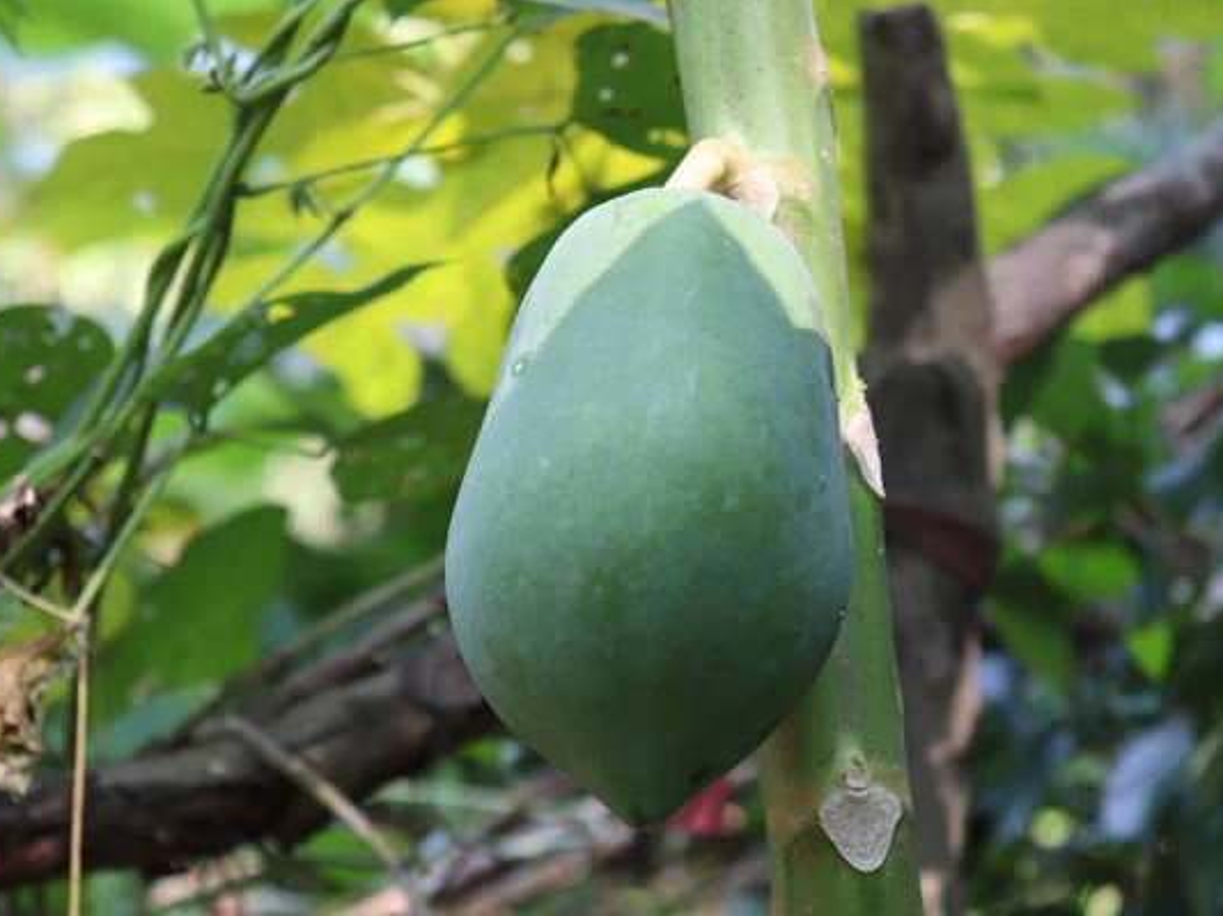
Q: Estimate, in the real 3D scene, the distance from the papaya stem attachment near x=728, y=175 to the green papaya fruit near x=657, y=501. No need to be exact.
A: 127 mm
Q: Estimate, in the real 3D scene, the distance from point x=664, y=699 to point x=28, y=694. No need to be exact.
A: 309 mm
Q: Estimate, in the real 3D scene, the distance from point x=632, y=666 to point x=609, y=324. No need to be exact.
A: 101 mm
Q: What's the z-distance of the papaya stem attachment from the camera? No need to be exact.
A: 676 mm
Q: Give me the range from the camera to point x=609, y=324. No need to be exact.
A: 634 mm
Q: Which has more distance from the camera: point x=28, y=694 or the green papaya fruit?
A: point x=28, y=694
